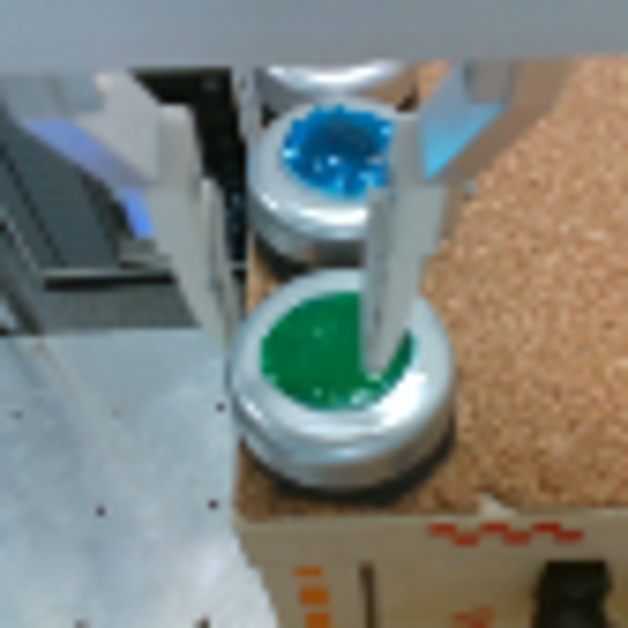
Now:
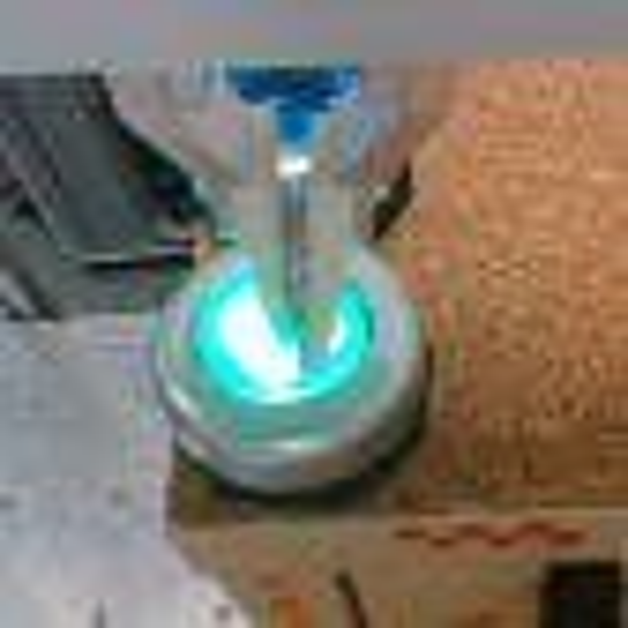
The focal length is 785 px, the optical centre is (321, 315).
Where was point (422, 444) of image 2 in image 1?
[451, 455]
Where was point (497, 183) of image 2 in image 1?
[508, 236]
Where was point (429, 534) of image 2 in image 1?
[458, 529]
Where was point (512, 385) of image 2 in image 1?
[526, 407]
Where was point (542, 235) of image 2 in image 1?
[547, 282]
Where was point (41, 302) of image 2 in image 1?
[25, 318]
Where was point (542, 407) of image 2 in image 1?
[552, 426]
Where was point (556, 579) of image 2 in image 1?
[556, 572]
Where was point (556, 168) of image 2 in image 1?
[558, 226]
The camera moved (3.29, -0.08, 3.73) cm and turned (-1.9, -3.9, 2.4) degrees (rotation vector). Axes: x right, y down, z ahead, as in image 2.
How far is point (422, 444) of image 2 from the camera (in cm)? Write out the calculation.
In image 1: (451, 455)
Lens distortion: small
Without the rotation = (451, 455) rotated by (1.9, 3.9, -2.4) degrees = (511, 423)
Parallax in x = 511 - 422 = 89 px
Pixels from centre = 511 - 321 = 190 px
Depth = (focal length * move right - pixels from centre * move ahead) / parallax = (785 * 3.29 - 190 * 3.73) / 89 = (2582.65 - 708.7) / 89 = 1873.95 / 89 = 21.1 cm
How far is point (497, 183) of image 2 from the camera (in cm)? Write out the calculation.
In image 1: (508, 236)
Lens distortion: small
Without the rotation = (508, 236) rotated by (1.9, 3.9, -2.4) degrees = (562, 199)
Parallax in x = 562 - 497 = 65 px
Pixels from centre = 562 - 321 = 241 px
Depth = (focal length * move right - pixels from centre * move ahead) / parallax = (785 * 3.29 - 241 * 3.73) / 65 = (2582.65 - 898.93) / 65 = 1683.72 / 65 = 25.9 cm
